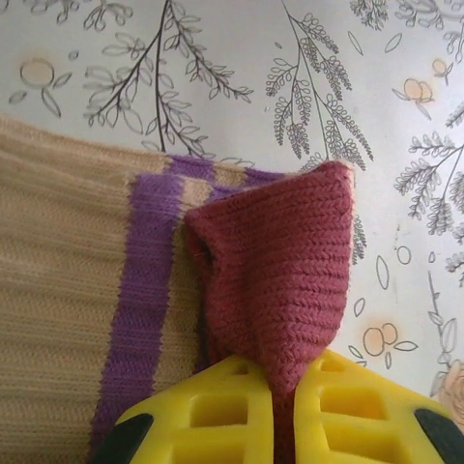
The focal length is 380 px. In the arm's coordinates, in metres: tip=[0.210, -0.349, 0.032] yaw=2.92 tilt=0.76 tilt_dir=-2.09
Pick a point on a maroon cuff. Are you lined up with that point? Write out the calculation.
Maroon cuff: at (277, 260)
Where the gripper would land if lowered vertically: (266, 365)
Gap right in the image ≈ -0.005 m (measured parallel to the ground, though from here the point appears right of the landing spot)
Gap up in the image ≈ 0.024 m
Image right, in the arm's axes = (cos(yaw), sin(yaw)) = (cos(2.92), sin(2.92)) = (-0.976, 0.220)
Image up, in the arm's axes = (-sin(yaw), cos(yaw)) = (-0.220, -0.976)
Move = gap right × image right + gap up × image up = -0.005 × (-0.976, 0.220) + 0.024 × (-0.220, -0.976) = (0.000, -0.025) m
Target = tip + move = (0.210, -0.349) + (0.000, -0.025) = (0.210, -0.374) m
Distance to move = √(0.000² + (-0.025)²) = 0.025 m
Lined up (within 0.02 m)? 0.025 ≥ 0.02, so no
